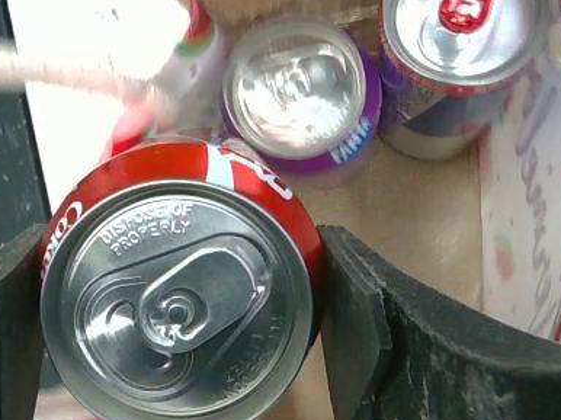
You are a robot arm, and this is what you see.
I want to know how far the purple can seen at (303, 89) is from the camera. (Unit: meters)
0.22
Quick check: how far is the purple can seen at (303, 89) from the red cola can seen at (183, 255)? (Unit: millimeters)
123
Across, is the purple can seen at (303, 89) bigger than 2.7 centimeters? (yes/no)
Yes.
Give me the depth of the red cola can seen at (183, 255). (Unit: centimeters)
11
